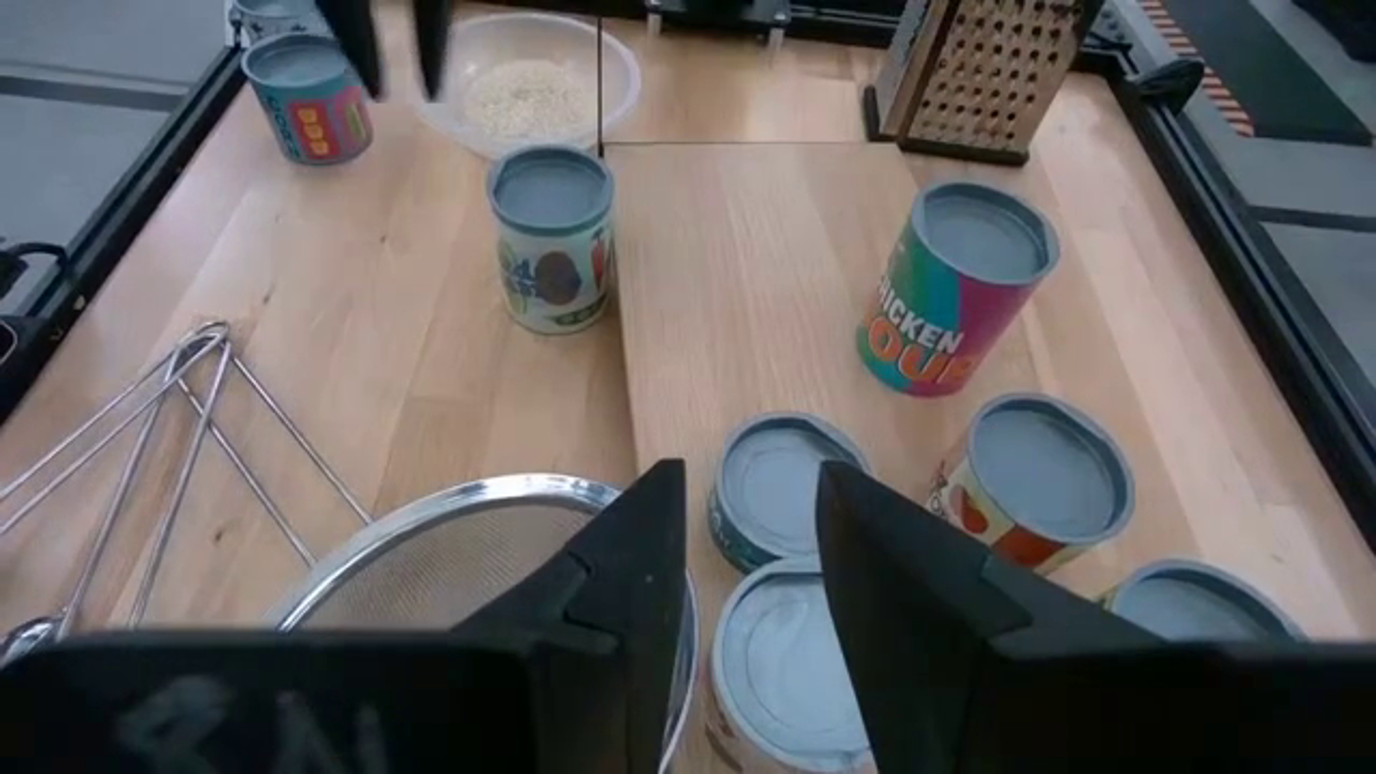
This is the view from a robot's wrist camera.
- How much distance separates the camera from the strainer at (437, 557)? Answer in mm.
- About 304 millimeters.
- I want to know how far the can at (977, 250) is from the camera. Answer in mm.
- About 308 millimeters.
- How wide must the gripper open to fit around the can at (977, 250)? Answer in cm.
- About 6.1 centimeters.
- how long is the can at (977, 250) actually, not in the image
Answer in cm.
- About 10.2 centimeters.
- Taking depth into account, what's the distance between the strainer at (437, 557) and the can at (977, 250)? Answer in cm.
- About 27.2 centimeters.
